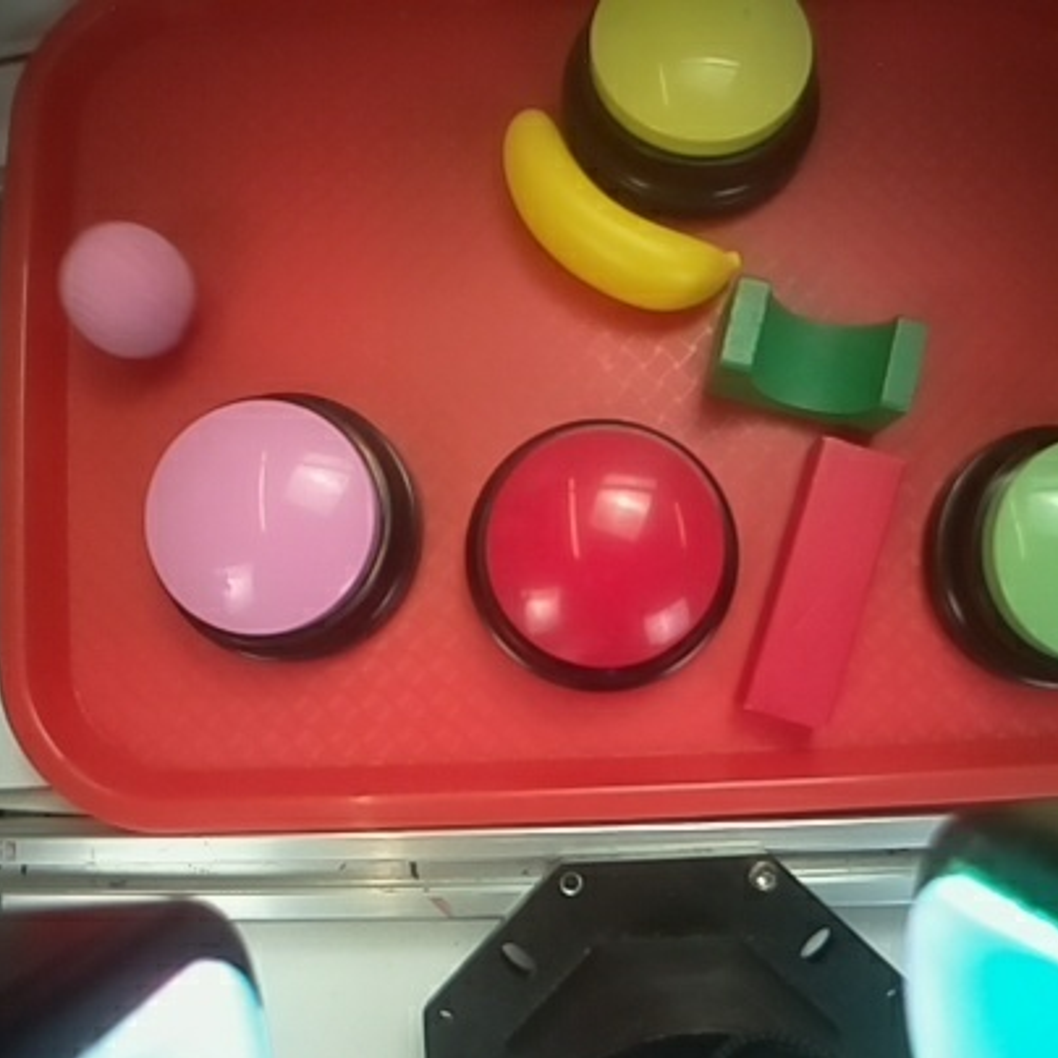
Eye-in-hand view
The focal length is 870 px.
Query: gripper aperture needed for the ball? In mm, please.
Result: 44 mm
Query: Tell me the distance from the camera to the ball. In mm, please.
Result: 263 mm
